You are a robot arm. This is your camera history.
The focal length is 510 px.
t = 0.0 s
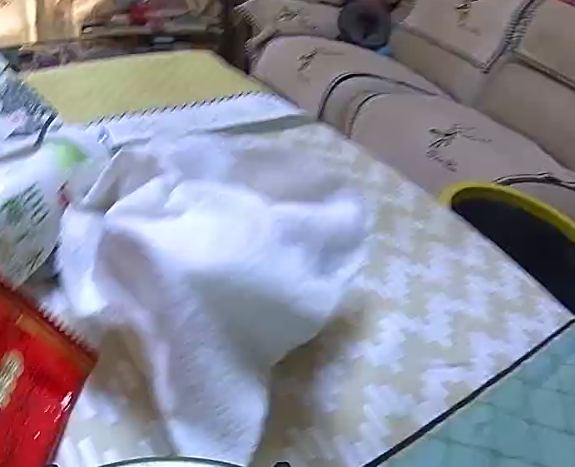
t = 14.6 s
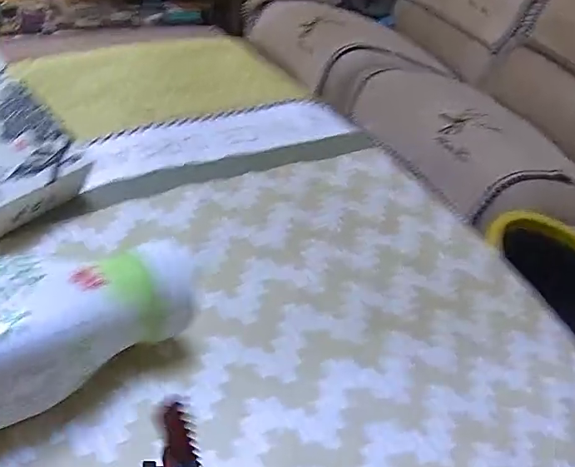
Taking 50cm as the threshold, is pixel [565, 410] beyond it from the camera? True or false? false
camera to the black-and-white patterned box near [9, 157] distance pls Its depth is about 22.8cm.
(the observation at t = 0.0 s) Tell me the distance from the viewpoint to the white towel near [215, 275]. Depth: 16.1cm.
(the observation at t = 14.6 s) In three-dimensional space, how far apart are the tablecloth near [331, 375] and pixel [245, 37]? The distance is about 211.8cm.
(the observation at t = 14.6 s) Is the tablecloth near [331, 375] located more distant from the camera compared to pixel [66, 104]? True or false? false
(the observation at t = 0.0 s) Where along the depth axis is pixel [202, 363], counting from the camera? Around 15.7cm.
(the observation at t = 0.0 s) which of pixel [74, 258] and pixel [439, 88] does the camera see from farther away Pixel [439, 88] is the farther one.
